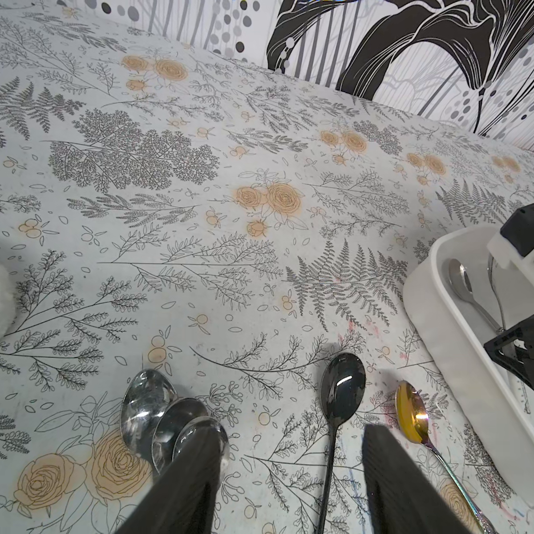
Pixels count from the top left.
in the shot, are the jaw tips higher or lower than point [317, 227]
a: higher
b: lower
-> b
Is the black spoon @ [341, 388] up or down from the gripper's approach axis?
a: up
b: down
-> b
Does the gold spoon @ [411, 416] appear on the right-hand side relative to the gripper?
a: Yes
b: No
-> a
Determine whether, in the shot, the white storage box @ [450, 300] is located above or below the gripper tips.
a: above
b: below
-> a
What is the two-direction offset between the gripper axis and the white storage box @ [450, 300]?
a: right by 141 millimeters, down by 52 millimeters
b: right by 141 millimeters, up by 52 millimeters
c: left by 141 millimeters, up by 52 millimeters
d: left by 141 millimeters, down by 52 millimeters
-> a
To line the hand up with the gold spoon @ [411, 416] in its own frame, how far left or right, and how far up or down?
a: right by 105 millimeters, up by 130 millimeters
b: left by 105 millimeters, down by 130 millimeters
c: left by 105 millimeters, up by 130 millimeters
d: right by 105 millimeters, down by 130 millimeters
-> d
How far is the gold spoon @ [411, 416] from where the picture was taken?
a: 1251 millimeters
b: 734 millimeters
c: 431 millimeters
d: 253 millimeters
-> d
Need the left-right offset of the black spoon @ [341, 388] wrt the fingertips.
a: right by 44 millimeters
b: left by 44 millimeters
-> a
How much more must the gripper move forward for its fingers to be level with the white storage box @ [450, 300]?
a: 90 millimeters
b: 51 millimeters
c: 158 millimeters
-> c
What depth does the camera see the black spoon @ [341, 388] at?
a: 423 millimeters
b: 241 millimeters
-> b
